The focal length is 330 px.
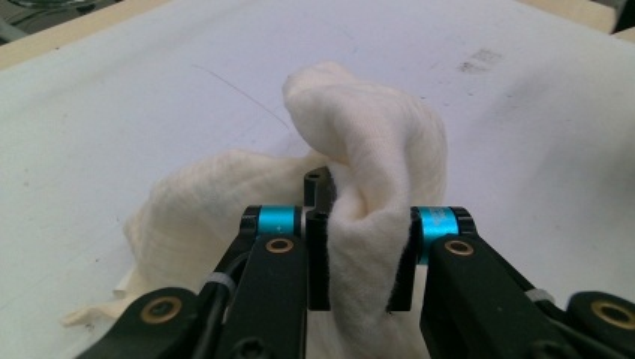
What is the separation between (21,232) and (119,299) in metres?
0.082

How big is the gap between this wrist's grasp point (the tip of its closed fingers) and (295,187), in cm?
1.9

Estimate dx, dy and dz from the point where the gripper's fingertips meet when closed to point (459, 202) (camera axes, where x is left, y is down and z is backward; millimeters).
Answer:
(-83, 8, -100)

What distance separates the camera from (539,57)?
31.2 cm

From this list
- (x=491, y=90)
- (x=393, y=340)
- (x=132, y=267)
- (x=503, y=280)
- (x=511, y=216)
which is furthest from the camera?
(x=491, y=90)

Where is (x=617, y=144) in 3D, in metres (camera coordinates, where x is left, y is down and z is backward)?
(-0.231, -0.027, -0.249)

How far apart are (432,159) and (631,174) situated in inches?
8.54

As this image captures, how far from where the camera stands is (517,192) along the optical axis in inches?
8.63

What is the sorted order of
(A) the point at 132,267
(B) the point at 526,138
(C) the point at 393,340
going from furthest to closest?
1. (B) the point at 526,138
2. (A) the point at 132,267
3. (C) the point at 393,340

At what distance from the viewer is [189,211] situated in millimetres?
119

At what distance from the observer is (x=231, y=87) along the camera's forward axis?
0.273 metres

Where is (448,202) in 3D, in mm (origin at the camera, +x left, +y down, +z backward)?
(-86, 15, -213)

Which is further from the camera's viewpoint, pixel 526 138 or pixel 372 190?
pixel 526 138

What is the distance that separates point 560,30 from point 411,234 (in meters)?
0.389

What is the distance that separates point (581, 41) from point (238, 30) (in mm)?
350

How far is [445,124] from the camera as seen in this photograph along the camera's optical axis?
0.255m

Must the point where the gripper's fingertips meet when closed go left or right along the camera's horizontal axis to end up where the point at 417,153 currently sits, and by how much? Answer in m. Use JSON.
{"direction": "right", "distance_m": 0.024}

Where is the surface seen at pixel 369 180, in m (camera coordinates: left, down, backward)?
(-0.014, 0.000, -0.089)

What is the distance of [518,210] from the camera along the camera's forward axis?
0.211 metres

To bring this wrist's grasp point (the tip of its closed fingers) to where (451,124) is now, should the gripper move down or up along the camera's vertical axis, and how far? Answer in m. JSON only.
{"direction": "up", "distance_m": 0.051}

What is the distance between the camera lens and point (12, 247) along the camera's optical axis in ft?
0.611

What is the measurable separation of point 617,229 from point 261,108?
0.258 meters

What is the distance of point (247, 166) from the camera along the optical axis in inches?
4.30

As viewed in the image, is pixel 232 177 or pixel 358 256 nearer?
pixel 358 256

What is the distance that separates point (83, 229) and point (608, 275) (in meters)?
0.311

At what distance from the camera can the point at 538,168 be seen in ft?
0.762

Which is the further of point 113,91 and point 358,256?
point 113,91
